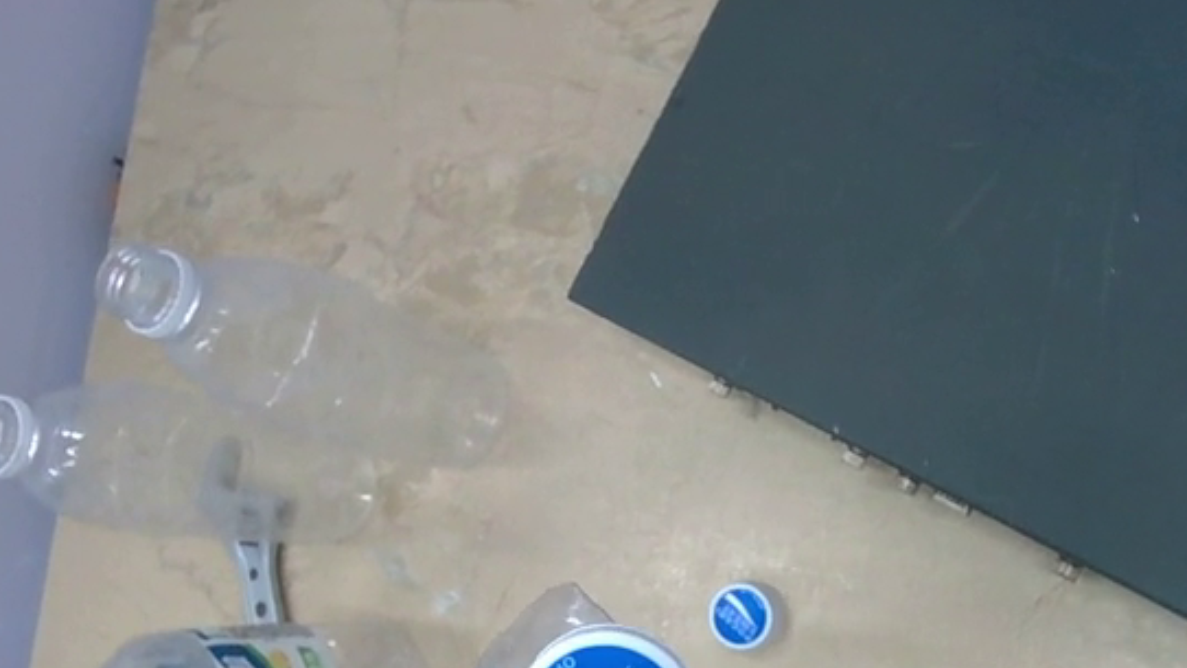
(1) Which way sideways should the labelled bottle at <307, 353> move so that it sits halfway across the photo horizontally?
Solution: right
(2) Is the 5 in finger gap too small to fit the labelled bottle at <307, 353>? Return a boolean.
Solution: false
